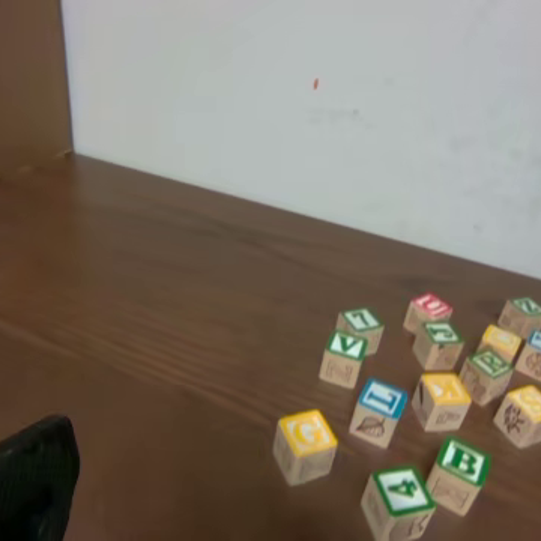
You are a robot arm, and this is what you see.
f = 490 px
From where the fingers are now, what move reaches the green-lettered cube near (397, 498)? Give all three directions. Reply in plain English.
Roughly 0.051 m to the right, 0.167 m down and 0.122 m forward.
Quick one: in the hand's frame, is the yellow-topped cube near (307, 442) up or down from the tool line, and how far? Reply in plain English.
For the arm to point straight at the yellow-topped cube near (307, 442), its up/down shift in gripper coordinates is 0.155 m down.
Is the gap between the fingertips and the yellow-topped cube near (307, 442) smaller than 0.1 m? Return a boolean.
false
